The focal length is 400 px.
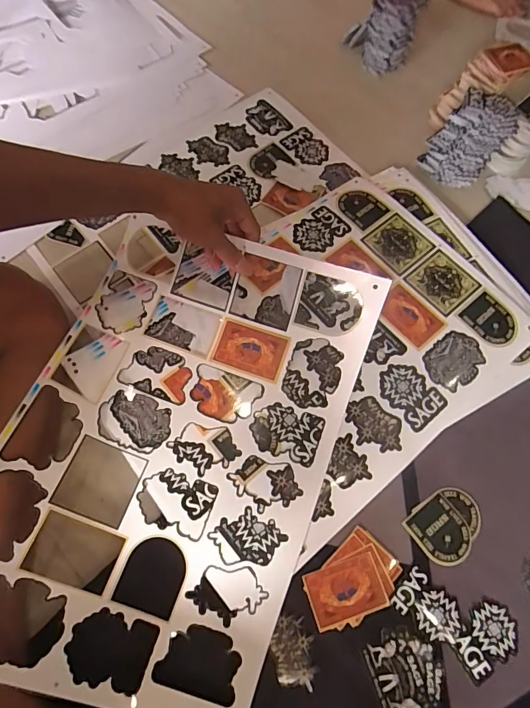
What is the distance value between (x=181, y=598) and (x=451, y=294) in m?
0.468

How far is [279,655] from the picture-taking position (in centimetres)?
39.6

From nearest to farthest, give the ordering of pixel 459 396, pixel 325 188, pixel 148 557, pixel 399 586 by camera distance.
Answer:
pixel 148 557
pixel 399 586
pixel 459 396
pixel 325 188

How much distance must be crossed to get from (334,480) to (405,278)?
27.5cm

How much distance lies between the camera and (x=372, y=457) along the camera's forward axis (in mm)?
446

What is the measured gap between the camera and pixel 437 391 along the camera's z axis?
18.81 inches

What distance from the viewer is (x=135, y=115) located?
0.639 m

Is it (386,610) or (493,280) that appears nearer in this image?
(386,610)

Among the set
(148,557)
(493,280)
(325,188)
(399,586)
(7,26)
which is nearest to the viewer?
(148,557)

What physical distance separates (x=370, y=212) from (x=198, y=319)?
28.2 cm

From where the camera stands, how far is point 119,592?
14.71 inches

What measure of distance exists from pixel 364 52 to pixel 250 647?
88.3 centimetres

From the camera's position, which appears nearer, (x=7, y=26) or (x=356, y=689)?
(x=356, y=689)

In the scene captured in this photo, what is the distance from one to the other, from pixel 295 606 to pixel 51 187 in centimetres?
46.8

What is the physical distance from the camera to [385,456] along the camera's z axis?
0.448 meters

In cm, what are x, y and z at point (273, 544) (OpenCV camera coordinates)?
(0.8, 19.6, 40.7)

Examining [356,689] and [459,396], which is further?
[459,396]

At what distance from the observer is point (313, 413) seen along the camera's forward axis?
45.3 centimetres

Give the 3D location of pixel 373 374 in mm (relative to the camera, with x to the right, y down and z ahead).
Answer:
(126, 24, 477)

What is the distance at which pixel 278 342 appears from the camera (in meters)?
0.469

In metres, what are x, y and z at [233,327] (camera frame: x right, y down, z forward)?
(-0.039, -0.031, 0.479)

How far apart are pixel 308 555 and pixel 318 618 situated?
0.067 metres

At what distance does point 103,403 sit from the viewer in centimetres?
43.5
